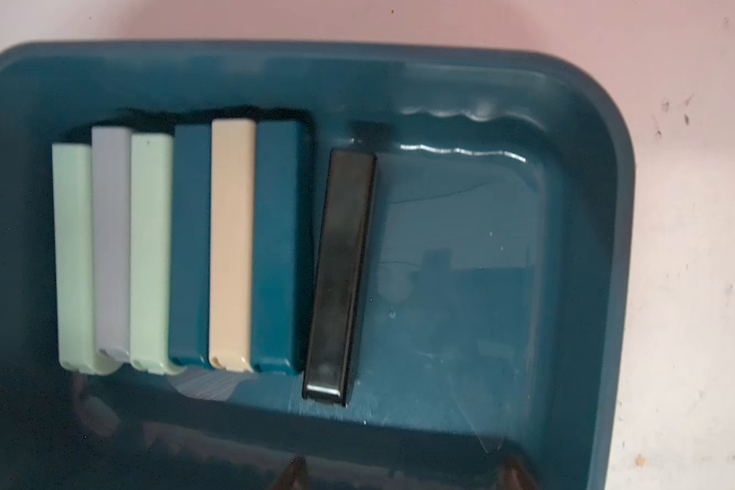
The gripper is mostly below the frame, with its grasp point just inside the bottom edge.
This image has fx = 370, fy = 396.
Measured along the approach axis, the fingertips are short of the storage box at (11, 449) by 100 mm.
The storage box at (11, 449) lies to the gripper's left.
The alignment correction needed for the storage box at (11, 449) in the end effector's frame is 260 mm to the left and 119 mm down.
